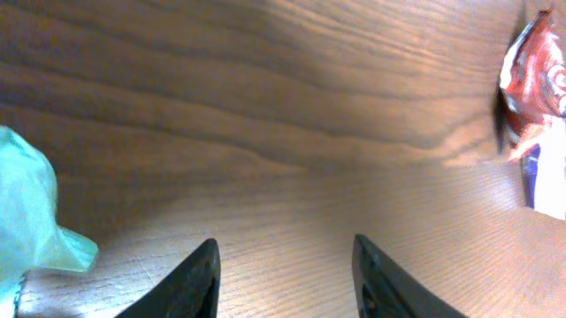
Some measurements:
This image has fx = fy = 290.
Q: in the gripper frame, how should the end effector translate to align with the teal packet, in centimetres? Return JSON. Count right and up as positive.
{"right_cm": -7.8, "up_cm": 0.7}
